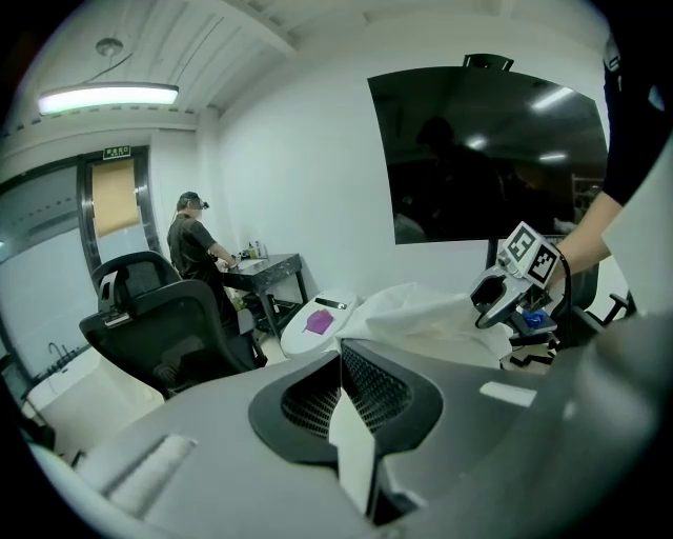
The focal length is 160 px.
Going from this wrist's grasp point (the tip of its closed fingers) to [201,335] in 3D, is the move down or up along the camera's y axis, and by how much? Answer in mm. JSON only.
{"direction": "down", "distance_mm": 170}

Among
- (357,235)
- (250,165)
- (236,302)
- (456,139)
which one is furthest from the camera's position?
(236,302)

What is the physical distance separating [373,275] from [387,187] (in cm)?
62.4

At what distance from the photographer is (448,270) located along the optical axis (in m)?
0.939

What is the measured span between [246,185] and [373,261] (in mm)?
1508

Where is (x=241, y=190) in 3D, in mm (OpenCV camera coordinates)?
(-1084, -816, 1504)

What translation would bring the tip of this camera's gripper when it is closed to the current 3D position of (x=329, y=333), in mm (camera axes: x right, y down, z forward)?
(-68, 365, 804)

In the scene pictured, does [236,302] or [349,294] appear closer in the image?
[349,294]

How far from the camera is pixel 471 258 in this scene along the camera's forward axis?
33.46 inches

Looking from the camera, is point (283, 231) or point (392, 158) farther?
point (283, 231)

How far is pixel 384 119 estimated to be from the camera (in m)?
0.472

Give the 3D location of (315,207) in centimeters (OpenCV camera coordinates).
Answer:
(-18.5, -44.0, 120.4)

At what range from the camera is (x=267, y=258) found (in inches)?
56.97

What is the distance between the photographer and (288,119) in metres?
1.034

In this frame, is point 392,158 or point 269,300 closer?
point 392,158

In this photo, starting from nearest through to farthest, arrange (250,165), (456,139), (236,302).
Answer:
(456,139), (250,165), (236,302)

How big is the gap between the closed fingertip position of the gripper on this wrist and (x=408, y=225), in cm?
57.5

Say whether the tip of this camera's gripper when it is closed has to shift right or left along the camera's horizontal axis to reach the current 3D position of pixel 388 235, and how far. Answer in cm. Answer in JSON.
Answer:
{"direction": "right", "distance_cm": 32.3}

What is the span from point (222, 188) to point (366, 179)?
178.2 centimetres

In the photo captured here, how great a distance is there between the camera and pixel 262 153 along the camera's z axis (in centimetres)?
124.5

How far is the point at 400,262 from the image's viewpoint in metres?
1.069

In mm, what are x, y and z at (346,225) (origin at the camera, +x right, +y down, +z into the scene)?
(50, -280, 1147)

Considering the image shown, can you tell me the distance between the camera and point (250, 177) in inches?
54.84

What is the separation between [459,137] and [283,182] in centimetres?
127.7

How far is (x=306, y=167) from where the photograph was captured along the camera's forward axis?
3.689ft

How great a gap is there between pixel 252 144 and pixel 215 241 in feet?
3.387

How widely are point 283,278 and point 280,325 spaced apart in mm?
401
